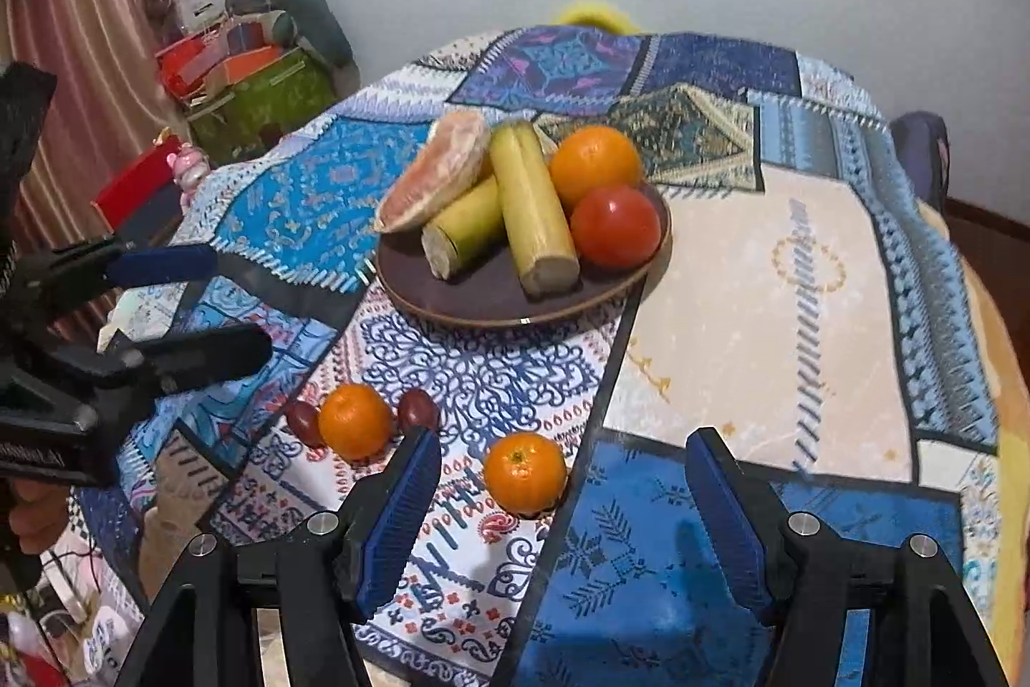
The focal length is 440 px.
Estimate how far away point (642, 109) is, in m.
0.403
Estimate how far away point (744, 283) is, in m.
0.252
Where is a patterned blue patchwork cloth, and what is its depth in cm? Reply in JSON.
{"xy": [753, 297], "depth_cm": 24.3}
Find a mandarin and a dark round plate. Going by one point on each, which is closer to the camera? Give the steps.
Mandarin: at (525, 473), depth ≈ 16.7 cm
Dark round plate: at (495, 304), depth ≈ 24.8 cm
Comparison: 16.7 < 24.8
Closer: mandarin
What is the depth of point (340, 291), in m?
0.279
